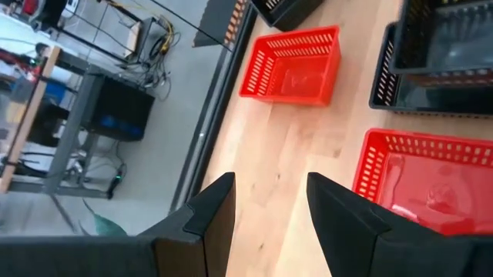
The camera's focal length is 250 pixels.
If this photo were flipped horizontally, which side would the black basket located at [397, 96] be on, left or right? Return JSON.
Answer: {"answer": "left"}
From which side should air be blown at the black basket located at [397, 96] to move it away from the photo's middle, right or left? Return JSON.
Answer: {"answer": "left"}
